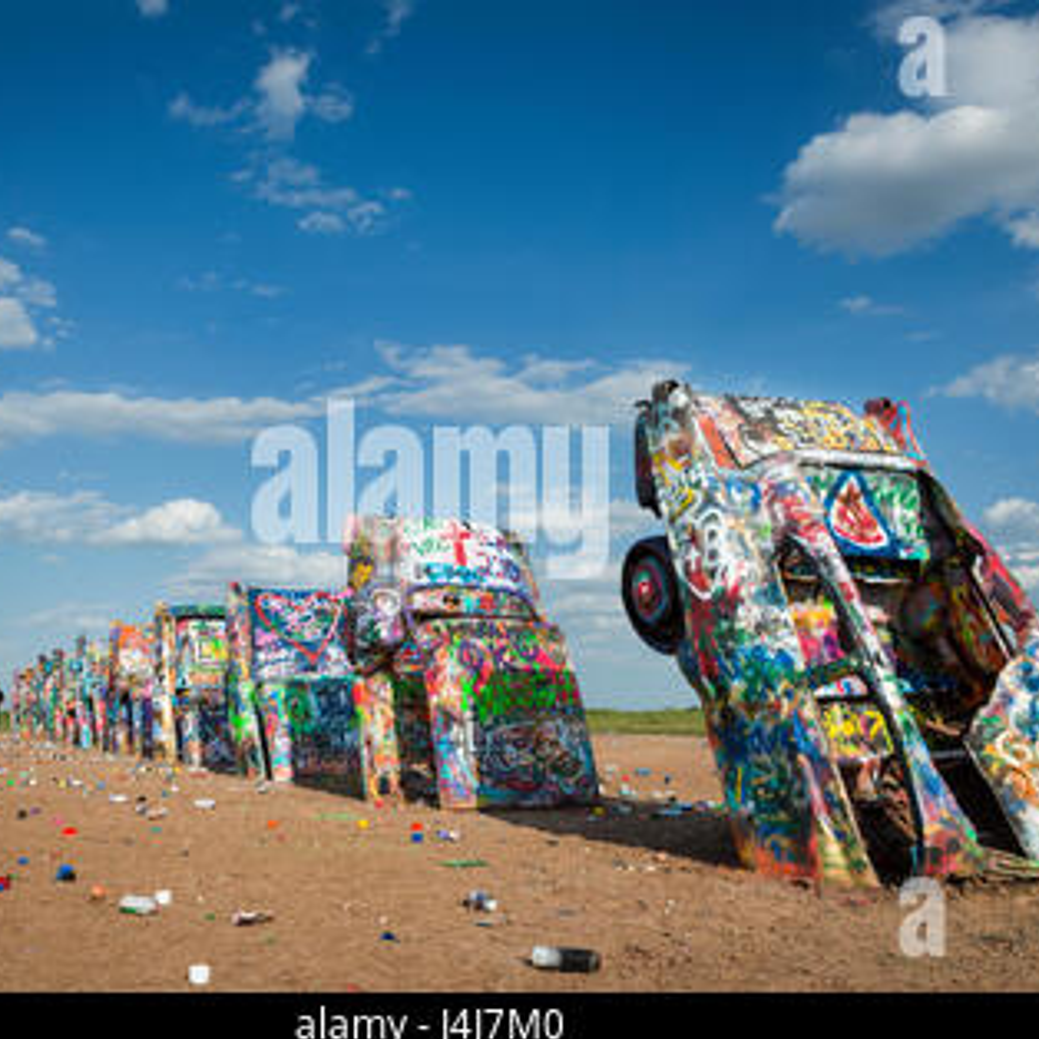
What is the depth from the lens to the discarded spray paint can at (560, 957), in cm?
469.5
